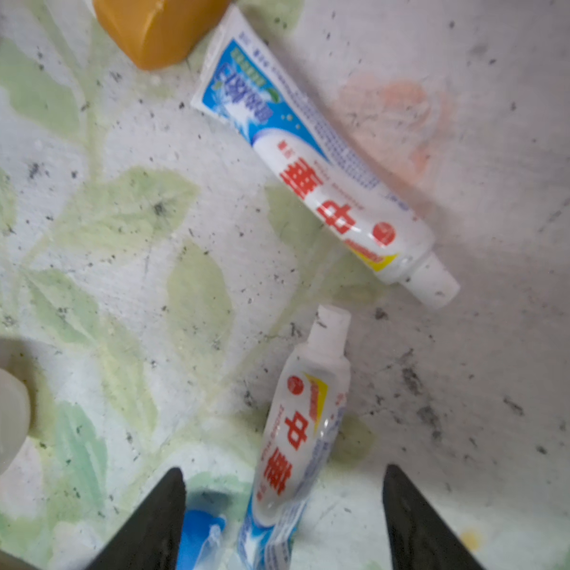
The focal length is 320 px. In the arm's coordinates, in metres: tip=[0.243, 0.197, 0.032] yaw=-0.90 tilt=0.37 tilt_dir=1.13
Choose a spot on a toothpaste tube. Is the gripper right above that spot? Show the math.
Toothpaste tube: at (303, 420)
Going straight down, the gripper lands at: (288, 461)
Gap right in the image ≈ 0.005 m
Gap up in the image ≈ 0.013 m
Image right, in the arm's axes = (cos(yaw), sin(yaw)) = (cos(-0.90), sin(-0.90)) = (0.622, -0.783)
Image up, in the arm's axes = (-sin(yaw), cos(yaw)) = (0.783, 0.622)
Move = gap right * image right + gap up * image up = 0.005 * (0.622, -0.783) + 0.013 * (0.783, 0.622) = (0.013, 0.004) m
New position = tip + move = (0.243, 0.197) + (0.013, 0.004) = (0.256, 0.201) m
Length of the move = sqrt(0.013^2 + 0.004^2) = 0.014 m
Lined up (within 0.02 m)? 0.014 < 0.02, so yes
